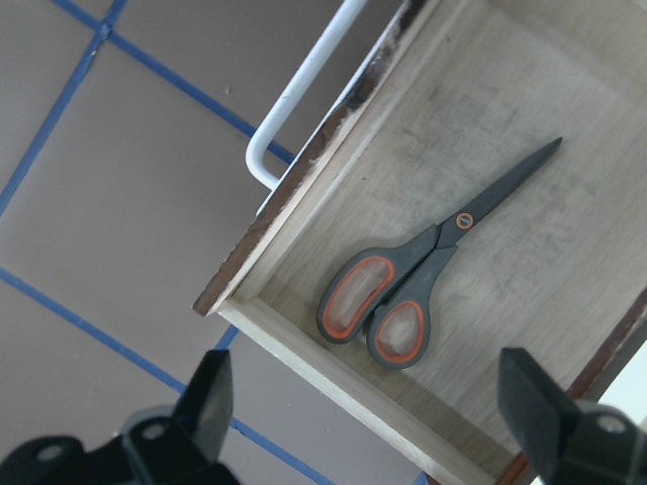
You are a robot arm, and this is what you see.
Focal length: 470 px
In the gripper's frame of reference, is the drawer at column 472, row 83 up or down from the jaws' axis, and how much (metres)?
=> 0.108 m up.
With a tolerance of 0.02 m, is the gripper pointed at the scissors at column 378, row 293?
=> No.
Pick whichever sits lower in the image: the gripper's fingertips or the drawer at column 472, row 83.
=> The gripper's fingertips.
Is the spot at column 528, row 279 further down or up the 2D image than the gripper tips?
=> Up.
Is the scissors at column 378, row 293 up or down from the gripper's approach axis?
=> Down.
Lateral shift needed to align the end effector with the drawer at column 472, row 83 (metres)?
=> 0.076 m to the right.
